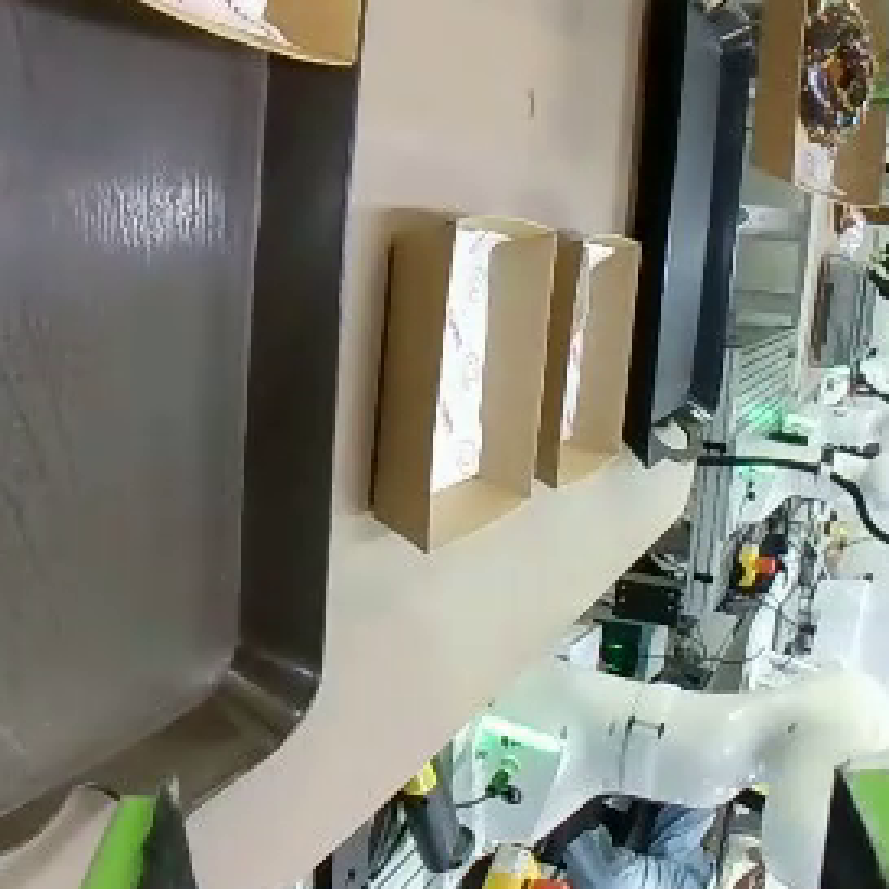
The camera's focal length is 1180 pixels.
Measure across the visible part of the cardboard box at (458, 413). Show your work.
Physical span ≈ 15.4 cm
Edges: (445, 540), (478, 220)
Span in the image = √((478 − 445)² + (540 − 220)²) = 322 px
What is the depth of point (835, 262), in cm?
257.2
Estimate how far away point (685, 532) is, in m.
2.652
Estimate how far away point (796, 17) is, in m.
0.605
